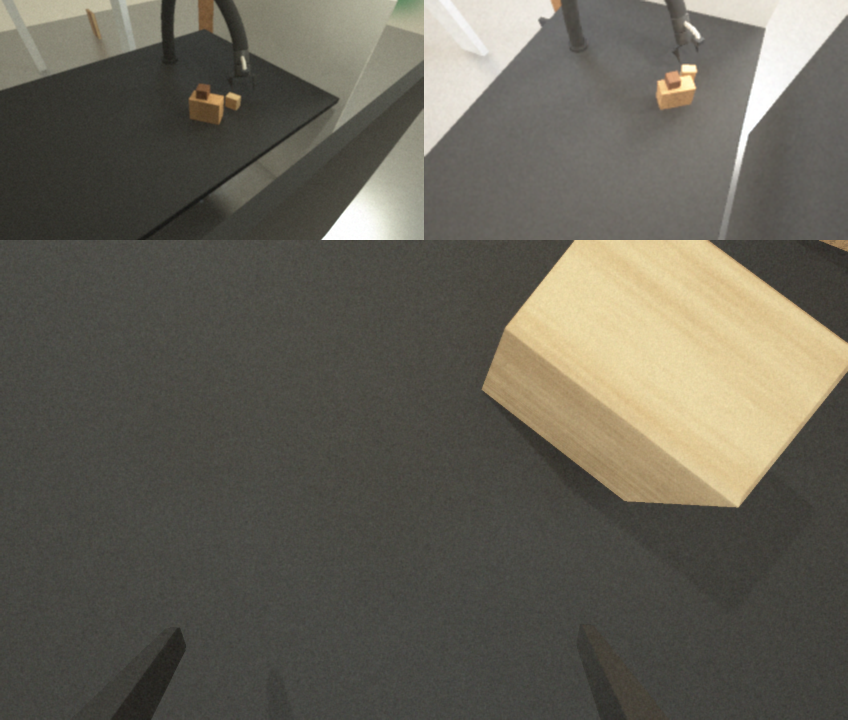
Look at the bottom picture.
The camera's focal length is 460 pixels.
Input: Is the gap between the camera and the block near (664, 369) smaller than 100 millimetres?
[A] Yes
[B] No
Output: [A]
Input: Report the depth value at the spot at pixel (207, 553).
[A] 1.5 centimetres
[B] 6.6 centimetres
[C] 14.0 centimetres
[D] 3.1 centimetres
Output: [C]
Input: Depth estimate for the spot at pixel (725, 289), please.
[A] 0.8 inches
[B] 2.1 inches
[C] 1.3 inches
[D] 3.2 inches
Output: [D]
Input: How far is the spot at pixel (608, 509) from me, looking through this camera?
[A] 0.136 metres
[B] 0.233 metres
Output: [A]
